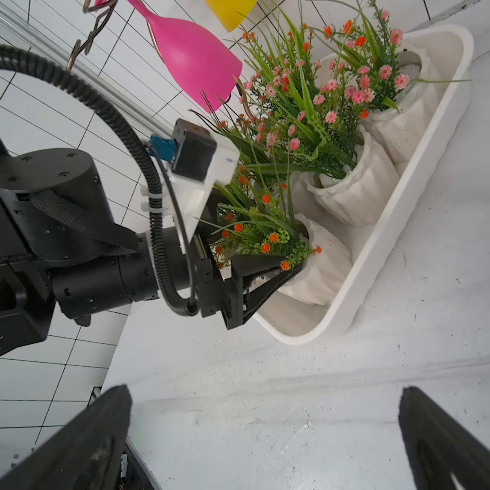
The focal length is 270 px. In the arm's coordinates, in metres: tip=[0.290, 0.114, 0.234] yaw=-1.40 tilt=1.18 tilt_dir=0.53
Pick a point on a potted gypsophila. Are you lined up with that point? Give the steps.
Potted gypsophila: pixel (259, 225)
Where the gripper would land if it went straight down: (434, 425)
Gap right in the picture ≈ -0.075 m
Gap up in the picture ≈ 0.153 m
Picture right, in the arm's axes = (cos(yaw), sin(yaw)) = (cos(-1.40), sin(-1.40)) = (0.170, -0.985)
Picture up, in the arm's axes = (-sin(yaw), cos(yaw)) = (0.985, 0.170)
Move = gap right × picture right + gap up × picture up = -0.075 × (0.170, -0.985) + 0.153 × (0.985, 0.170) = (0.138, 0.100) m
New position = tip + move = (0.290, 0.114) + (0.138, 0.100) = (0.428, 0.214) m
Distance to move = √(0.138² + 0.100²) = 0.170 m
Lined up (within 0.02 m)? 0.170 ≥ 0.02, so no
